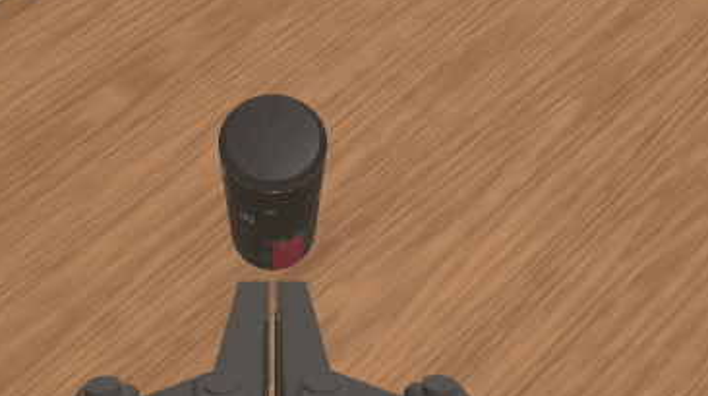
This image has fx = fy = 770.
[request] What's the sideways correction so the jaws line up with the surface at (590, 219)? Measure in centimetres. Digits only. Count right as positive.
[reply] 20.5
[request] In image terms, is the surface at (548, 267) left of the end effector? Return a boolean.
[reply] False
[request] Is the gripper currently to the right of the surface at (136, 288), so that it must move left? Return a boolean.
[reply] True
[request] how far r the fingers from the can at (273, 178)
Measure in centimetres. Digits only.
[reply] 21.6
